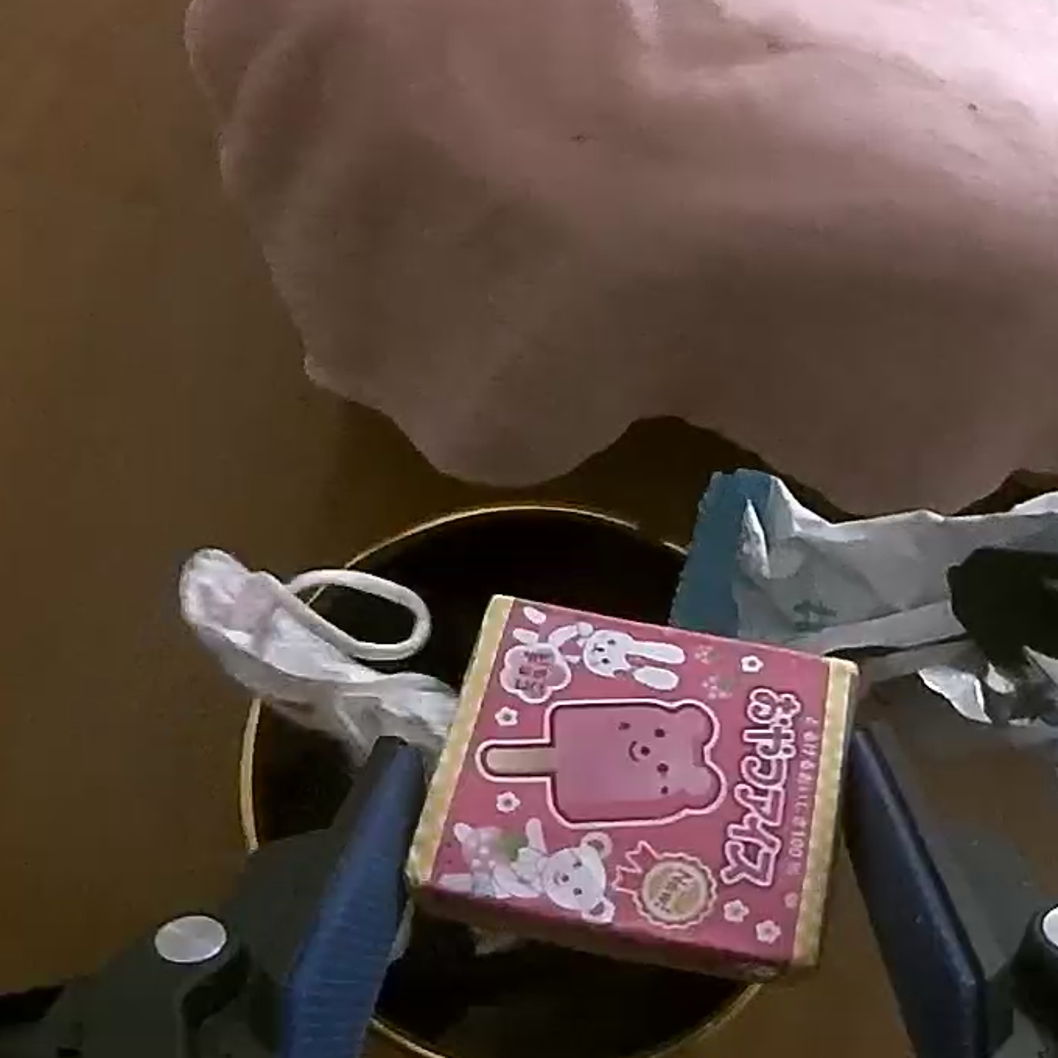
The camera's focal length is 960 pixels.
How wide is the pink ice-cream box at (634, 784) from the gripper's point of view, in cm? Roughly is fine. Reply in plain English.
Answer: roughly 5 centimeters
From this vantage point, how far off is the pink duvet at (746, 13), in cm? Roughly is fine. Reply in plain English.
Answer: About 32 centimeters.
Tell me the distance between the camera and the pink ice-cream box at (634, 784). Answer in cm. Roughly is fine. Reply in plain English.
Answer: It's roughly 11 centimeters from the lens.
